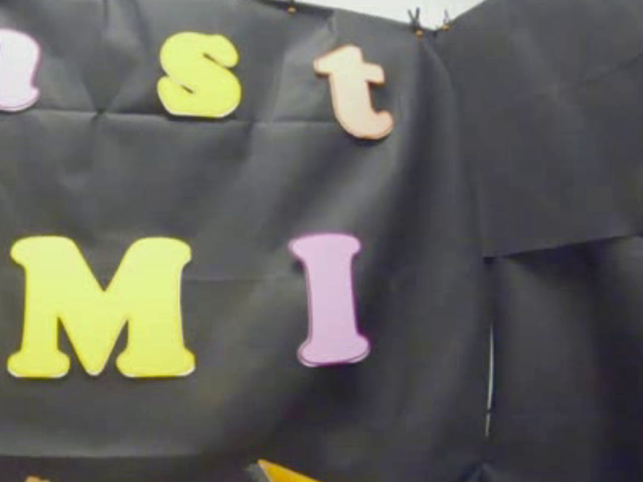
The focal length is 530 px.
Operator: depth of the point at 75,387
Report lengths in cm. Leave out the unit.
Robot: 79.6
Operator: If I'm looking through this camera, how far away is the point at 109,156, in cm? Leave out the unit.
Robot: 95.2
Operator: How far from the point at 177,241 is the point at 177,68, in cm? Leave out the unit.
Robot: 45.7
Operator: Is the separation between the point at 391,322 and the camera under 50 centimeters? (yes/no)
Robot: No.
